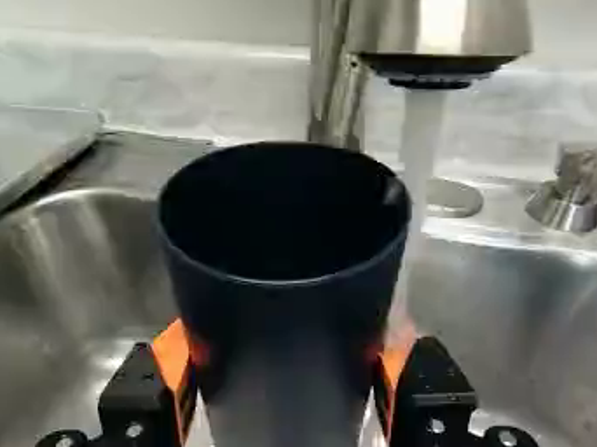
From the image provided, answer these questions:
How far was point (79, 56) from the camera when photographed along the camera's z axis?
45.3 centimetres

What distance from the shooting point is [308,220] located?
0.18m

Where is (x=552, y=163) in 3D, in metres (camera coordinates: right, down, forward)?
(0.243, -0.057, 0.414)

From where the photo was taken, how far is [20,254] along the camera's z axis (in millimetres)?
344

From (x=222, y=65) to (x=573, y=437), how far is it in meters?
0.47

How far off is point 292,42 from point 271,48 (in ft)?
0.07

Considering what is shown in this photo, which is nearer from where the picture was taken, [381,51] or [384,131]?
[381,51]

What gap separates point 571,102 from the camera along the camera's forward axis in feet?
1.27

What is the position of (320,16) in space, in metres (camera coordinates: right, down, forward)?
(0.015, -0.145, 0.305)

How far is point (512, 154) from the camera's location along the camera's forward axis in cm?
41.8

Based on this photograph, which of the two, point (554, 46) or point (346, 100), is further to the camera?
point (554, 46)

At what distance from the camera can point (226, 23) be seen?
0.43 m

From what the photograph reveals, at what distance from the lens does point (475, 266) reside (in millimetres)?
339

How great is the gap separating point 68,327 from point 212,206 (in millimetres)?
336

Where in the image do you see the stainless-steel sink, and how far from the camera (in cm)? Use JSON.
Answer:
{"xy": [582, 337], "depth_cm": 33.2}

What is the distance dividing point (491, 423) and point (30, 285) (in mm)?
439

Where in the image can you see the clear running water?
(421,145)

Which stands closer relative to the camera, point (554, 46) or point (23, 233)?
point (23, 233)

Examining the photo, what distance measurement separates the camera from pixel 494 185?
392mm
